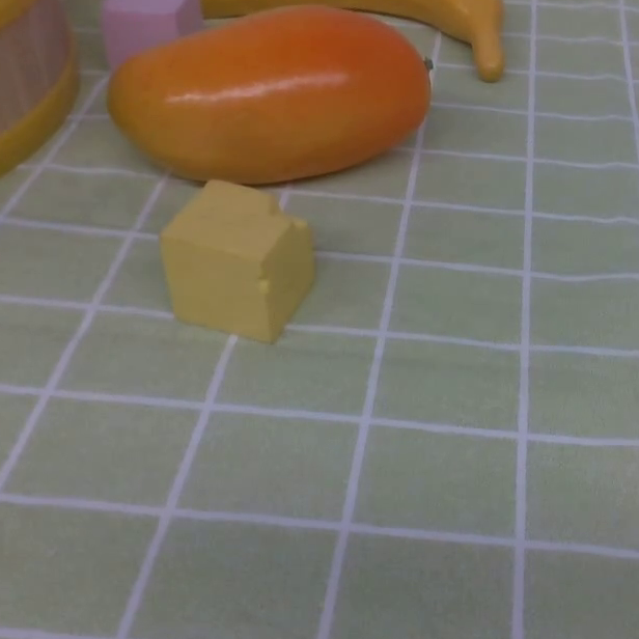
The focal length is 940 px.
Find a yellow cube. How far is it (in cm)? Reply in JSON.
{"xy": [235, 247], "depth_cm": 29.0}
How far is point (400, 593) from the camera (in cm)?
25.0
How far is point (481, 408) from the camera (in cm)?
29.8
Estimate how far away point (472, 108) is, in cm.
42.9
